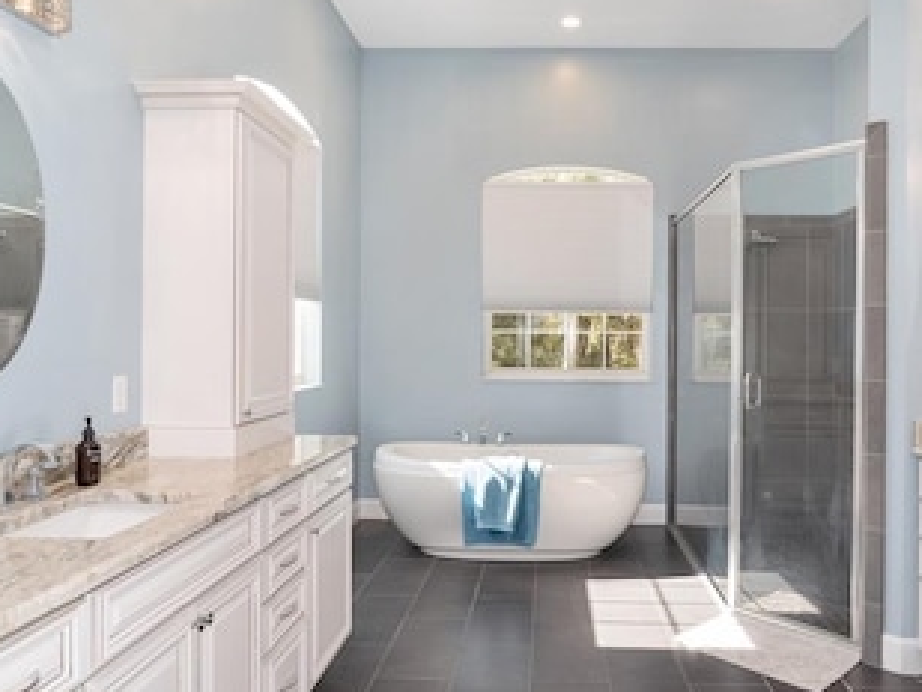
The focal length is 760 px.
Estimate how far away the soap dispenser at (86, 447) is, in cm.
208.0
